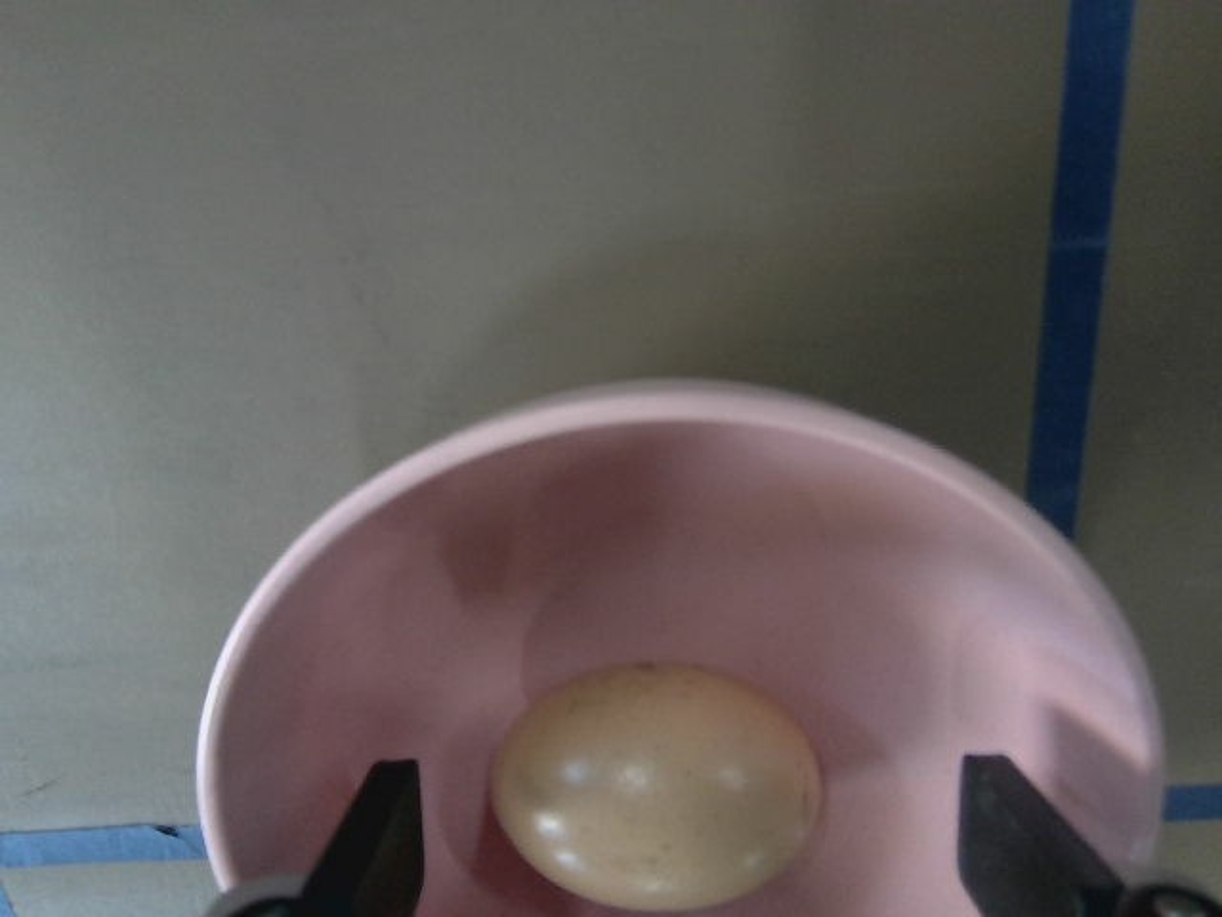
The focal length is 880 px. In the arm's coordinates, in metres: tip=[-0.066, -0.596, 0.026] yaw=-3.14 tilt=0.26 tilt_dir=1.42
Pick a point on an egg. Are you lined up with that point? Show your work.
Egg: pixel (657, 778)
Going straight down, the gripper lands at: (684, 778)
Offset right in the picture ≈ -0.005 m
Offset up in the picture ≈ 0.007 m
Picture right, in the arm's axes = (cos(yaw), sin(yaw)) = (cos(-3.14), sin(-3.14)) = (-1.000, -0.002)
Picture up, in the arm's axes = (-sin(yaw), cos(yaw)) = (0.002, -1.000)
Move = offset right · picture right + offset up · picture up = -0.005 · (-1.000, -0.002) + 0.007 · (0.002, -1.000) = (0.005, -0.007) m
Goal = tip + move = (-0.066, -0.596) + (0.005, -0.007) = (-0.061, -0.603) m
Distance to move = √(0.005² + (-0.007)²) = 0.009 m
Lined up (within 0.02 m)? 0.009 < 0.02, so yes
